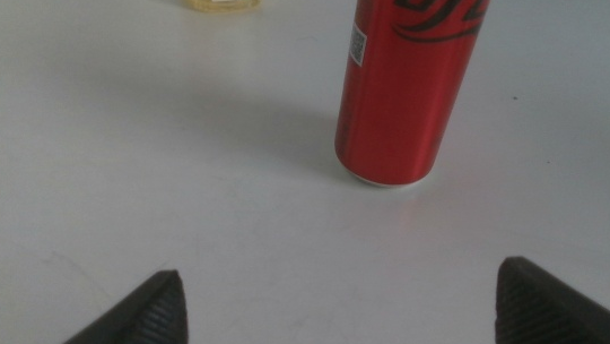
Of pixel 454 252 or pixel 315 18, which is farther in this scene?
pixel 315 18

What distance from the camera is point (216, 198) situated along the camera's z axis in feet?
0.827

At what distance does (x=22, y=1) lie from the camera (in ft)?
1.282

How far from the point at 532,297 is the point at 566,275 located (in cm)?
16.0

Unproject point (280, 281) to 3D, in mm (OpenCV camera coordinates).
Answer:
(-10, 46, 217)

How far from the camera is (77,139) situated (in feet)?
0.912

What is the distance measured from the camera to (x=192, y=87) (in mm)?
324

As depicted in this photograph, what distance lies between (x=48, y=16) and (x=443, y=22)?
0.976 ft

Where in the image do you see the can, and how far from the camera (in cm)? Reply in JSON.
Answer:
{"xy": [408, 70], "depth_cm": 22.4}

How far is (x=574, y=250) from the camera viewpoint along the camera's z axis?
245mm

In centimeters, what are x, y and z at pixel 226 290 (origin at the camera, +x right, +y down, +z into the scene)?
(-3.2, 4.8, 21.1)

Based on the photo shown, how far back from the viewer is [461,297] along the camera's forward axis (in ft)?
0.712

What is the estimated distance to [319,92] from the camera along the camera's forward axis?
334 millimetres

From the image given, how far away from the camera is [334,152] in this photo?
0.948ft

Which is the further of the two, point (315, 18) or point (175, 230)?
point (315, 18)

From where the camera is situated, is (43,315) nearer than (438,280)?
Yes

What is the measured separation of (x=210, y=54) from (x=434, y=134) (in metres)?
0.177

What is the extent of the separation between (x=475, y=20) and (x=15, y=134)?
0.236 meters
